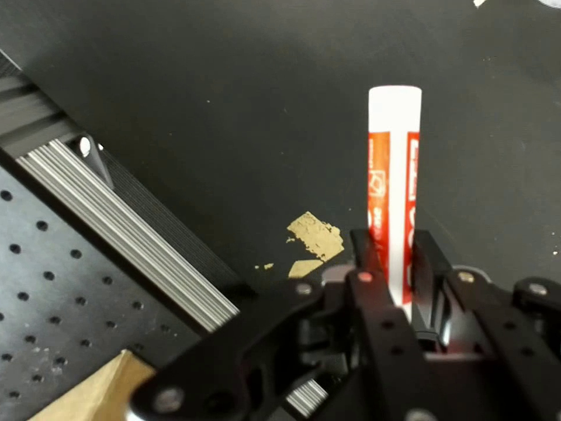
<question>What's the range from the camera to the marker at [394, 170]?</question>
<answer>14.6 centimeters.</answer>
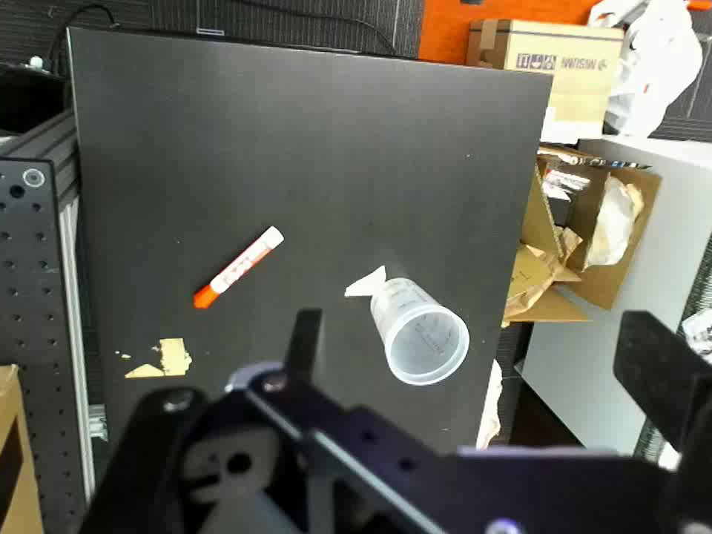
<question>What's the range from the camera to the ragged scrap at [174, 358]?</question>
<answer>64.1 centimeters.</answer>
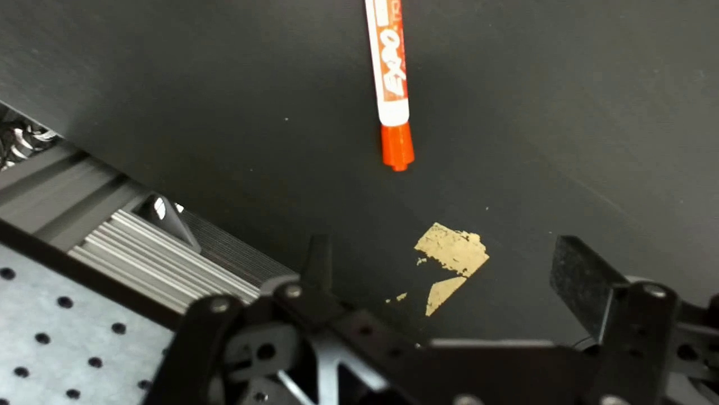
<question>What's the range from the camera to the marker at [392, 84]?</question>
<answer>22.9 centimeters.</answer>
